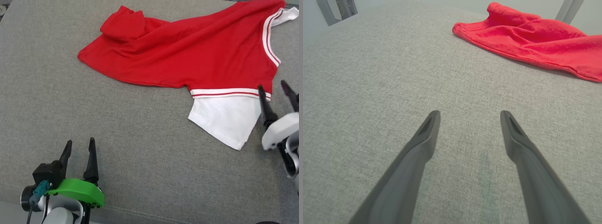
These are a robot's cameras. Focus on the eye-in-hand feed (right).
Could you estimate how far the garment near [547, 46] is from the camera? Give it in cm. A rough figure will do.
Roughly 22 centimeters from the viewpoint.
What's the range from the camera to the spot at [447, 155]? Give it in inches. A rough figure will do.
Estimated at 5 inches.
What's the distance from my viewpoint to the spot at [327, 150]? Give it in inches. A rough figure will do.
Looks like 5 inches.
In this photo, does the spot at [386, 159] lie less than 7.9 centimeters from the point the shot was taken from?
No
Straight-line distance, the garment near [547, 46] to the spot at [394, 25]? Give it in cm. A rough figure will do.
~26 centimeters
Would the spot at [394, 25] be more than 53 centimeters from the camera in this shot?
No
